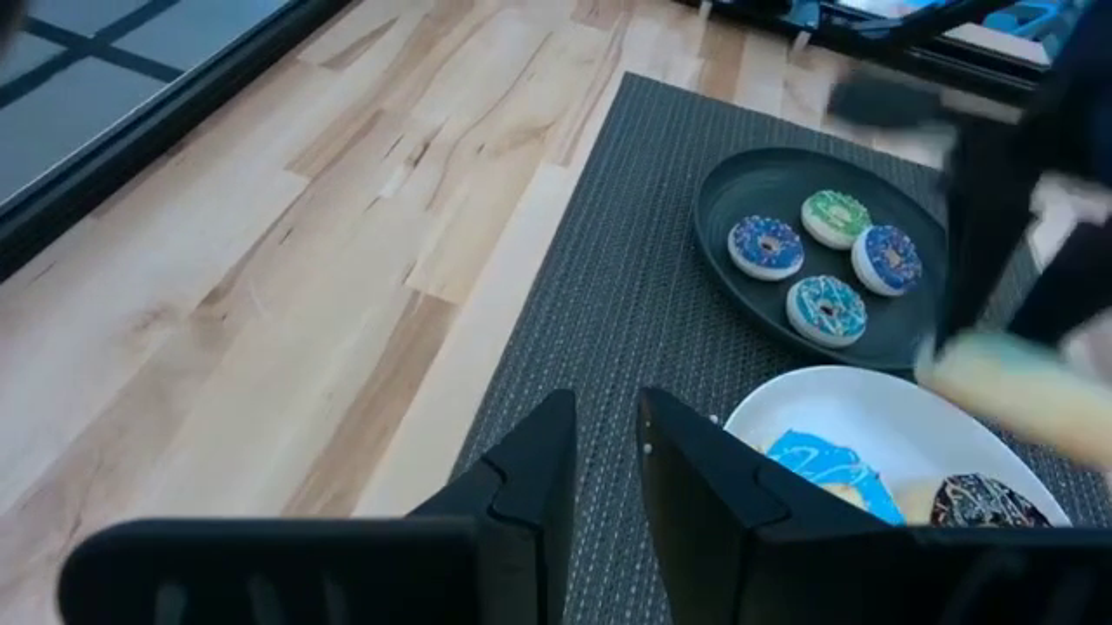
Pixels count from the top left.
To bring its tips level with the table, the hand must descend 6.8 inches.
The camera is 10.6 inches above the table.
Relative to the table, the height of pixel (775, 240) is 0.9 inches.
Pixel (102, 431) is 0.0 inches above the table.
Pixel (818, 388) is 0.7 inches above the table.
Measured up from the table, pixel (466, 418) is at 0.0 inches.
